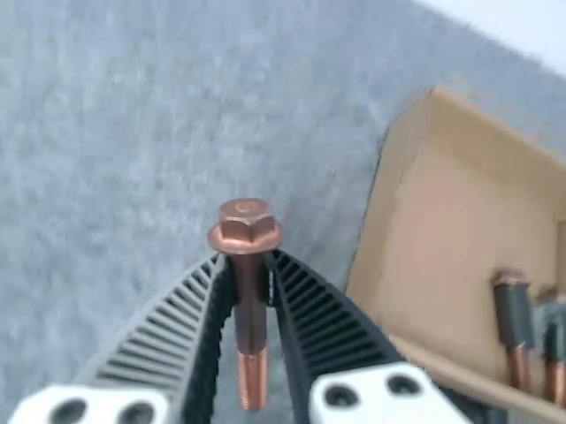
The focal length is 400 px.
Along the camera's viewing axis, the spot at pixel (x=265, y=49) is 26.4 cm out.
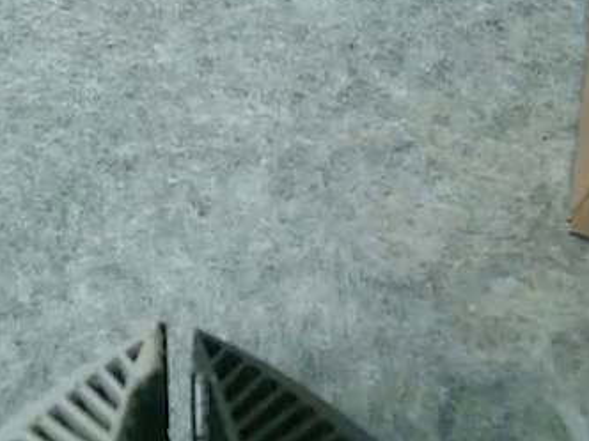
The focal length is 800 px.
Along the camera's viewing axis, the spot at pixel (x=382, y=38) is 26.5 cm out.
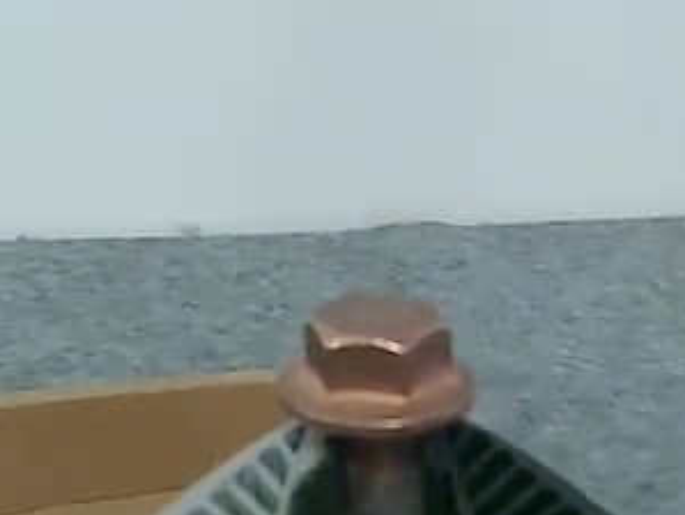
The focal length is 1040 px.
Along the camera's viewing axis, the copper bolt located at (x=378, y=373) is 11.5 cm out.
